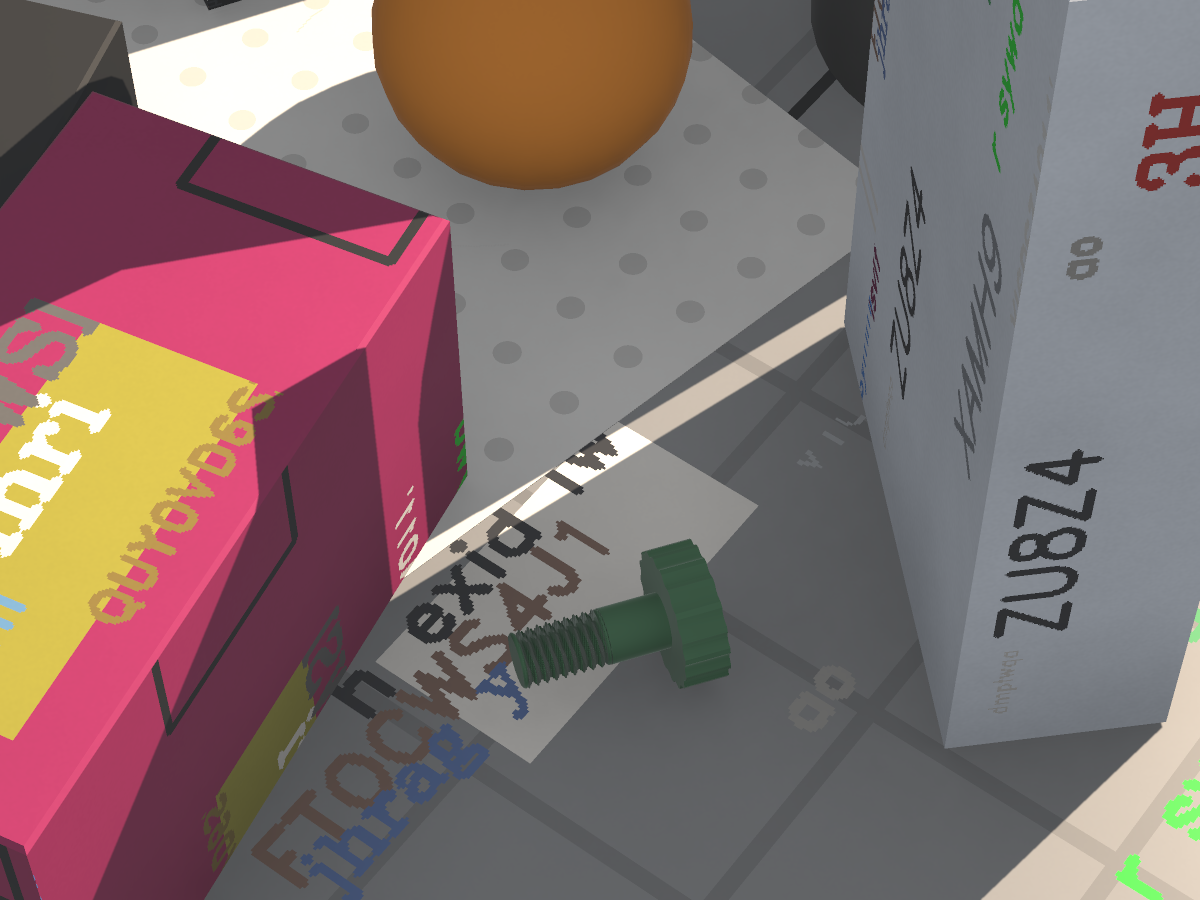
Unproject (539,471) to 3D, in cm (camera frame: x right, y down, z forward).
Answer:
(-1.1, 0.4, 53.7)

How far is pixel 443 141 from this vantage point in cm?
55.1

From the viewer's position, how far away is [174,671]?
439mm

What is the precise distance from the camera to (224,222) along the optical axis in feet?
1.572

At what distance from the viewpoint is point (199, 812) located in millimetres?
469

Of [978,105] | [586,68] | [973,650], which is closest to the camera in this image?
[978,105]

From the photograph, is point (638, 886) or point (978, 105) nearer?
point (978, 105)

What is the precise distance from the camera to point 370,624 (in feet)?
1.687

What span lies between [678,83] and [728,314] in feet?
0.143

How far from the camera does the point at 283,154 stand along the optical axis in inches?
22.92

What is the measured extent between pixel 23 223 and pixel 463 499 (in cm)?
9.7

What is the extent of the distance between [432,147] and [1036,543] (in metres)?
0.157

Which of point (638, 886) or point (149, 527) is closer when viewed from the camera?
point (149, 527)

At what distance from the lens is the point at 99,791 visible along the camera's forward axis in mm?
428

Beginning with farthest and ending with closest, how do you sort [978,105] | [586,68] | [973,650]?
1. [586,68]
2. [973,650]
3. [978,105]

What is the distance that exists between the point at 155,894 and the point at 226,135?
17.7cm

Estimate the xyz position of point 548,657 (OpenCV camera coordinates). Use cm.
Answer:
(-0.8, 3.4, 49.6)

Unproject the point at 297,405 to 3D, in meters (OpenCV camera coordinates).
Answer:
(-0.046, -0.007, 0.457)

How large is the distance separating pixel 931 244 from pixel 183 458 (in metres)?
0.119

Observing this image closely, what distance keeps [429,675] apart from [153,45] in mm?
160

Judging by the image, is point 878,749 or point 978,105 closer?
point 978,105

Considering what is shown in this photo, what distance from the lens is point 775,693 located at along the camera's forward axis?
509 mm

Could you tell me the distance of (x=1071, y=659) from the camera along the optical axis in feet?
1.588
